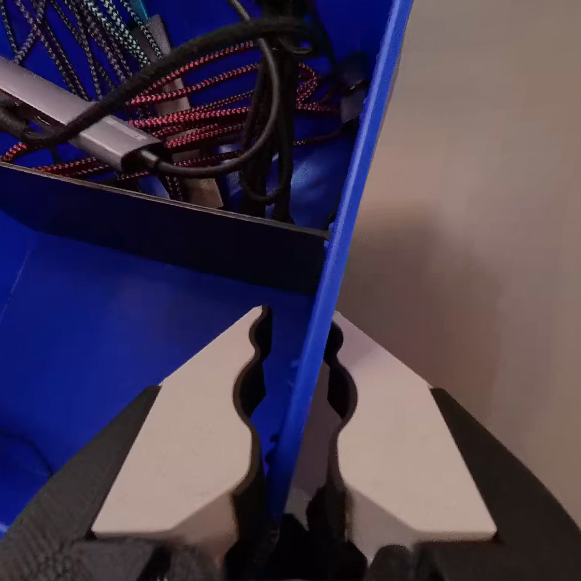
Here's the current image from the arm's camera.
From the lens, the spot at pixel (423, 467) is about 3 in away.
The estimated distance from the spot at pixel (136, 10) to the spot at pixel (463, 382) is 10 in.
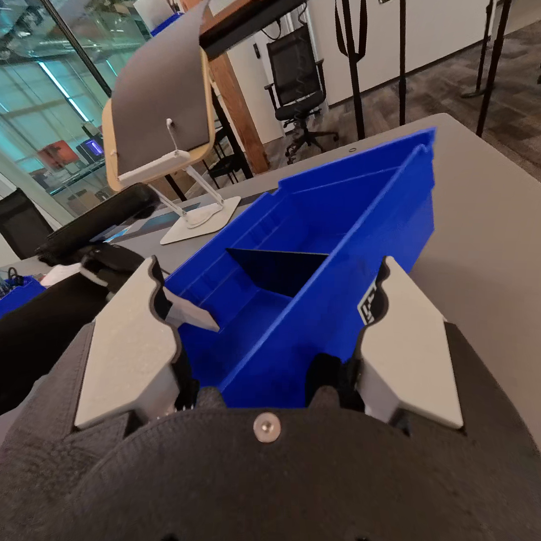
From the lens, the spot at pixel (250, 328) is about 11 in away.
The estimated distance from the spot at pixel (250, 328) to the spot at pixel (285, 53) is 124 in.
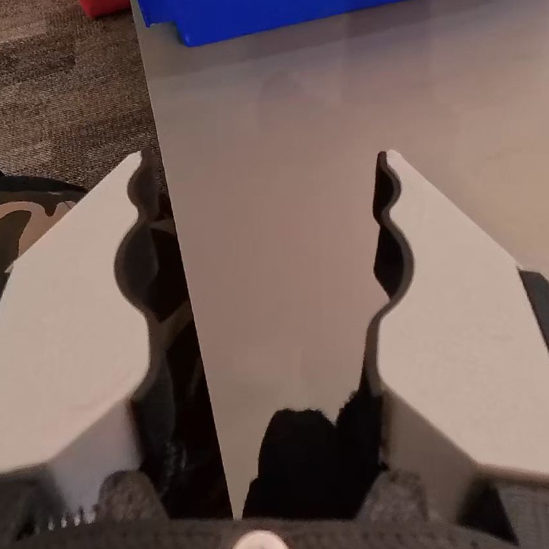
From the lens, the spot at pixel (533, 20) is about 12 in away.
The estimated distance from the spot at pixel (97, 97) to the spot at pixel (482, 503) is 55 in.
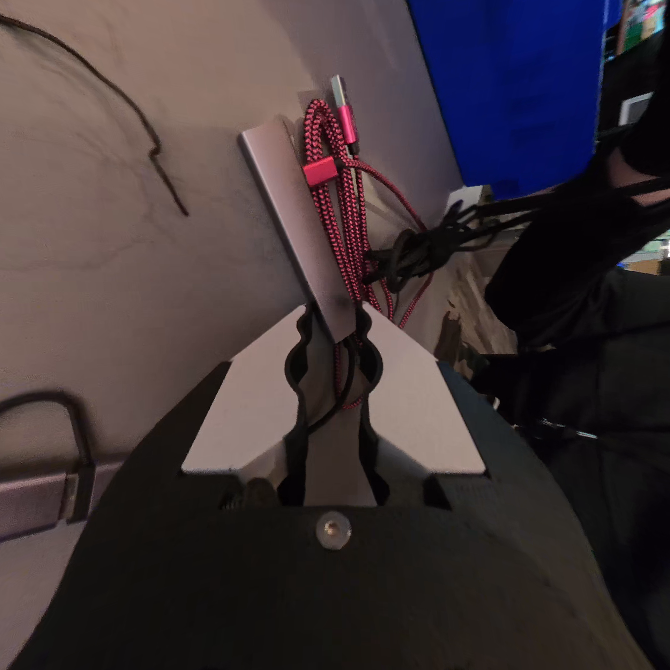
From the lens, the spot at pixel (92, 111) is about 3 in away.
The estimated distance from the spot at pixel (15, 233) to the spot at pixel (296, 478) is 6 in.
